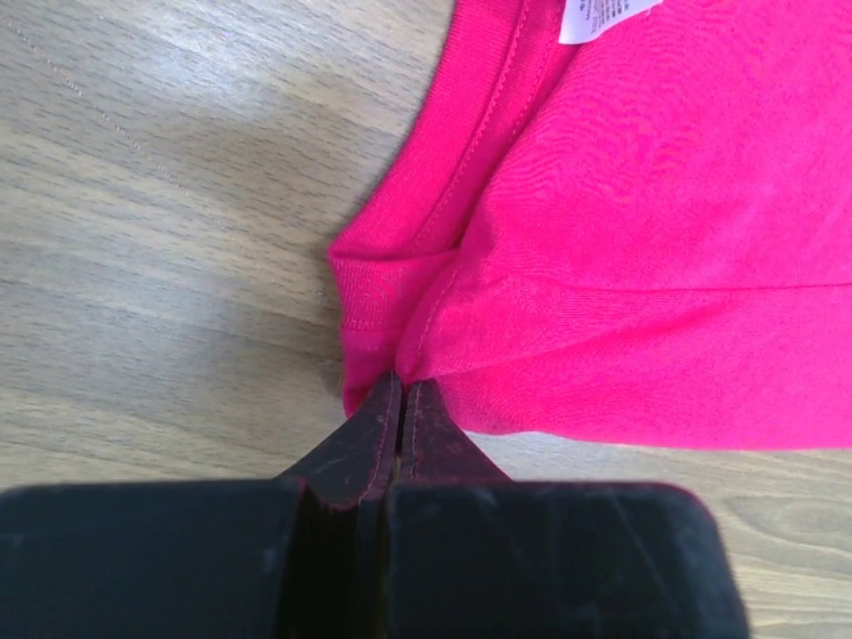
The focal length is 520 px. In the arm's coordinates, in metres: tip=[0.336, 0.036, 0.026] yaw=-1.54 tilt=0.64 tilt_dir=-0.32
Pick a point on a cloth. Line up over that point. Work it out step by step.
Cloth: pixel (602, 240)
Where the gripper would land: (401, 369)
Error right in the image ≈ 0.062 m
Error up in the image ≈ 0.037 m
Image right, in the arm's axes = (cos(yaw), sin(yaw)) = (cos(-1.54), sin(-1.54)) = (0.031, -1.000)
Image up, in the arm's axes = (-sin(yaw), cos(yaw)) = (1.000, 0.031)
Move = error right × image right + error up × image up = 0.062 × (0.031, -1.000) + 0.037 × (1.000, 0.031) = (0.039, -0.061) m
New position = tip + move = (0.336, 0.036) + (0.039, -0.061) = (0.375, -0.025) m
Distance to move = √(0.039² + (-0.061)²) = 0.072 m
Lined up before moving (within 0.02 m)? 0.072 ≥ 0.02, so no
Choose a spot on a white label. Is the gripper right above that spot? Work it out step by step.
White label: pixel (587, 19)
Where the gripper would land: (401, 369)
Error right in the image ≈ 0.050 m
Error up in the image ≈ 0.096 m
Image right, in the arm's axes = (cos(yaw), sin(yaw)) = (cos(-1.54), sin(-1.54)) = (0.031, -1.000)
Image up, in the arm's axes = (-sin(yaw), cos(yaw)) = (1.000, 0.031)
Move = error right × image right + error up × image up = 0.050 × (0.031, -1.000) + 0.096 × (1.000, 0.031) = (0.098, -0.047) m
New position = tip + move = (0.336, 0.036) + (0.098, -0.047) = (0.434, -0.011) m
Distance to move = √(0.098² + (-0.047)²) = 0.109 m
Lined up (within 0.02 m)? 0.109 ≥ 0.02, so no
